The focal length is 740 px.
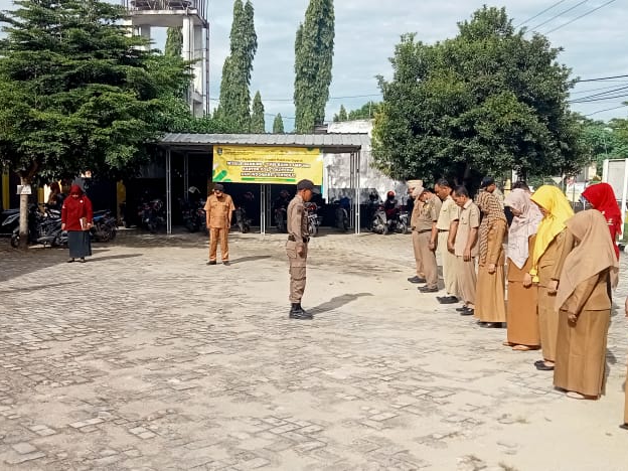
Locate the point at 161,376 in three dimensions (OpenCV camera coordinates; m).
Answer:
(-1.24, 1.15, 5.95)

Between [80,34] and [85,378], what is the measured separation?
1107 cm

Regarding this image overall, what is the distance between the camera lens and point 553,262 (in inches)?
247

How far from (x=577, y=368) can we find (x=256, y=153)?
15.0 m

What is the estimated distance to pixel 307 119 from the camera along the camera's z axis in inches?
2188

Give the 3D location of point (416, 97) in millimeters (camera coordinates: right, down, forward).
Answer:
(2636, -3593, 19496)

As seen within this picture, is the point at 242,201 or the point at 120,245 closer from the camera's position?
the point at 120,245

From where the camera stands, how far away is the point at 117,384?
567 cm

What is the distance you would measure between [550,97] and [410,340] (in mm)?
13203

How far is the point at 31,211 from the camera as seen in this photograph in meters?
17.1

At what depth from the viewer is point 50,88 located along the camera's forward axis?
1505cm

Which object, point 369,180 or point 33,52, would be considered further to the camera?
point 369,180

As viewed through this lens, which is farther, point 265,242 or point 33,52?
point 265,242

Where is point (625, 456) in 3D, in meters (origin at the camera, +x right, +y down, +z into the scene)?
(1.82, 1.29, 4.48)

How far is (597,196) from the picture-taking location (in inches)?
262

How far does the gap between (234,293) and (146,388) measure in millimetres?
4909

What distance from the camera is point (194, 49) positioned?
4368cm

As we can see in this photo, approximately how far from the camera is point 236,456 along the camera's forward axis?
169 inches

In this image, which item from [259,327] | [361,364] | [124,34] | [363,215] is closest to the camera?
[361,364]

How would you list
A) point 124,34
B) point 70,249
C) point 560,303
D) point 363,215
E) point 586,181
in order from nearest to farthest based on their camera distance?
point 560,303, point 70,249, point 124,34, point 363,215, point 586,181

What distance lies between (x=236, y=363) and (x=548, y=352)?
2643 millimetres

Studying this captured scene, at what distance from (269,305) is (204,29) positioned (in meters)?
38.2

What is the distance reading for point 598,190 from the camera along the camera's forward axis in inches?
263
